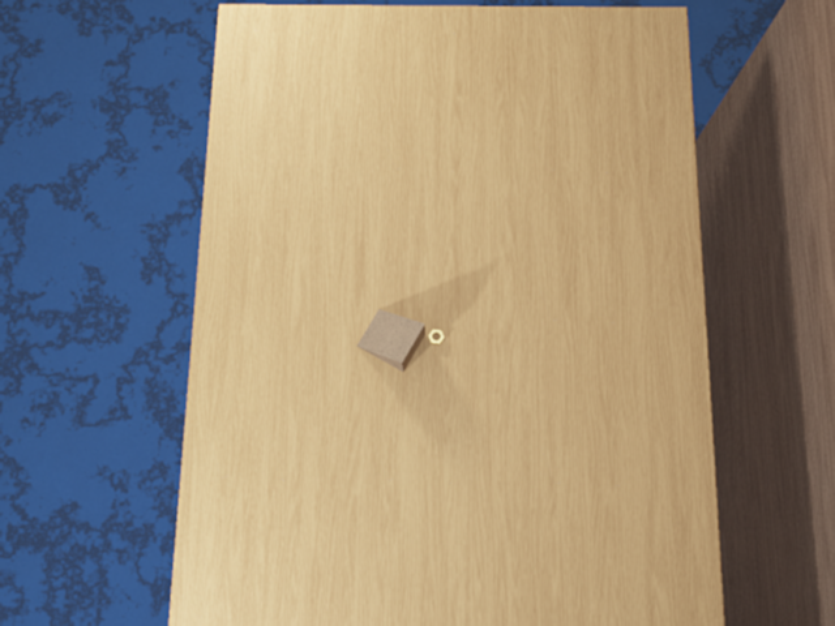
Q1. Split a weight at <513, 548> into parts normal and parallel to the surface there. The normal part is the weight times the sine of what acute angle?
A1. Around 90°.

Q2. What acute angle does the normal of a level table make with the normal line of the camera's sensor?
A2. Around 14°.

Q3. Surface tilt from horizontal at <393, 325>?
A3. Around 41°.

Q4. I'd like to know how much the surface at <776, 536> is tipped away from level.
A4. Around 90°.

